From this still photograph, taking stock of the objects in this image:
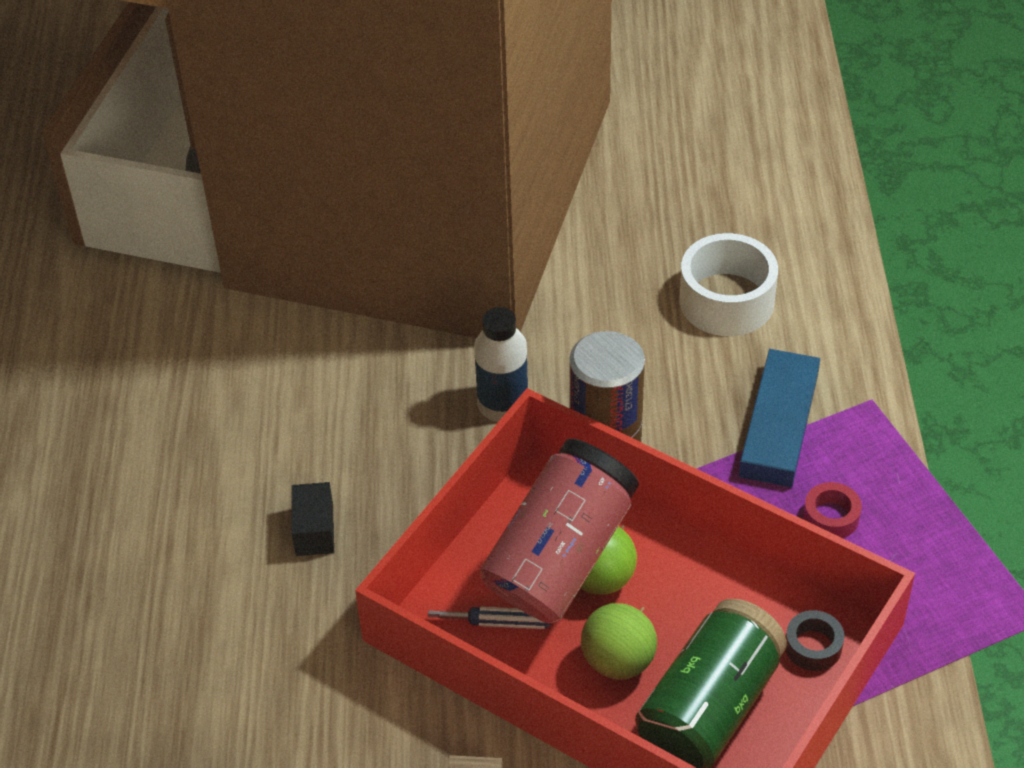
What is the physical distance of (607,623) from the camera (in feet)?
5.133

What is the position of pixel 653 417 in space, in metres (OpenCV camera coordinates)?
(0.132, 0.031, 1.793)

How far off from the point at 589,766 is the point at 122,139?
83.9 cm

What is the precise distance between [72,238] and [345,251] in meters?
0.312

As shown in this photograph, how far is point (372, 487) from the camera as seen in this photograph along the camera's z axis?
1747 millimetres

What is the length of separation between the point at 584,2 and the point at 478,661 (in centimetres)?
67.9

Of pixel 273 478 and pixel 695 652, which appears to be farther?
pixel 273 478

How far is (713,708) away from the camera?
1504mm

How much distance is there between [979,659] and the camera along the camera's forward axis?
2.388 m

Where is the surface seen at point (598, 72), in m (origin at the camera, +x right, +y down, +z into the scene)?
(0.090, -0.324, 1.995)

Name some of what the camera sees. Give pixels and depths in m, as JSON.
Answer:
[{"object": "block", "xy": [779, 418], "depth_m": 1.755}]

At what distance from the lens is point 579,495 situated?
1556 mm

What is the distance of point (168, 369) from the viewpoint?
6.066ft

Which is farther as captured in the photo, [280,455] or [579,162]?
[579,162]

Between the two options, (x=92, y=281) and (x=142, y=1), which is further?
(x=92, y=281)

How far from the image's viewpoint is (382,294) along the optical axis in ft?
6.093

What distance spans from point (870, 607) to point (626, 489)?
0.789 ft

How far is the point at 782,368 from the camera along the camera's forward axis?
1.794m
